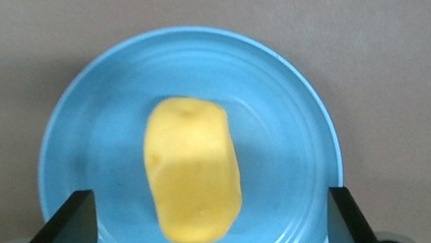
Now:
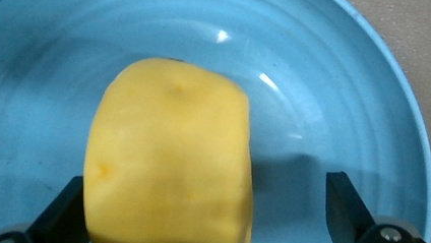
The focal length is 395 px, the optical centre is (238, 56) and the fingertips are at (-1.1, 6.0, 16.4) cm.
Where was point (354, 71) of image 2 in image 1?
[286, 86]
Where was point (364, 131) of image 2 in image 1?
[300, 120]
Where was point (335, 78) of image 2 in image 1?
[277, 92]
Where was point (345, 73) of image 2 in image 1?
[282, 88]
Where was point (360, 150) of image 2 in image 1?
[300, 133]
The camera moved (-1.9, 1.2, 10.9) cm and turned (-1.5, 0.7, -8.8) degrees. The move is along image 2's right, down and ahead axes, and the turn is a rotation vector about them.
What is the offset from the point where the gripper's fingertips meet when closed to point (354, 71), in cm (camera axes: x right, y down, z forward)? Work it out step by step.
Same point in image 1: (286, 86)
Lens distortion: small
Corrected for the turn = (286, 86) rotated by (1.5, -0.7, 8.8) degrees = (277, 82)
Disparity in x = 277 - 354 = -77 px
Pixels from centre = 277 - 238 = 39 px
Depth = (focal length * move right - pixels from centre * move ahead) / disparity = (395 * (-1.9) - 39 * 10.9) / (-77) = (-750.5 - 425.1) / (-77) = -1175.6 / (-77) = 15.3 cm
Right of the camera = (x - centre x) * depth / focal length = (354 - 238) * 15.3 / 395 = 4.5 cm
Down from the camera = (y - centre y) * depth / focal length = (71 - 56) * 15.3 / 395 = 0.6 cm
Offset = (right, down, depth) - fingertips = (4.5, 0.6, 15.3) - (-1.1, 6.0, 16.4) = (5.6, -5.4, -1.1) cm
Is that point where the fingertips would close? no
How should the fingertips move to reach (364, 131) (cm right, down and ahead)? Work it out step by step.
Same point in image 1: (300, 120)
Lens distortion: small
Corrected for the turn = (300, 120) rotated by (1.5, -0.7, 8.8) degrees = (285, 118)
Disparity in x = 285 - 364 = -79 px
Pixels from centre = 285 - 238 = 47 px
Depth = (focal length * move right - pixels from centre * move ahead) / disparity = (395 * (-1.9) - 47 * 10.9) / (-79) = (-750.5 - 512.3) / (-79) = -1262.8 / (-79) = 16.0 cm
Right of the camera = (x - centre x) * depth / focal length = (364 - 238) * 16.0 / 395 = 5.1 cm
Down from the camera = (y - centre y) * depth / focal length = (131 - 56) * 16.0 / 395 = 3.0 cm
Offset = (right, down, depth) - fingertips = (5.1, 3.0, 16.0) - (-1.1, 6.0, 16.4) = (6.2, -3.0, -0.4) cm
Is that point where the fingertips would close? no
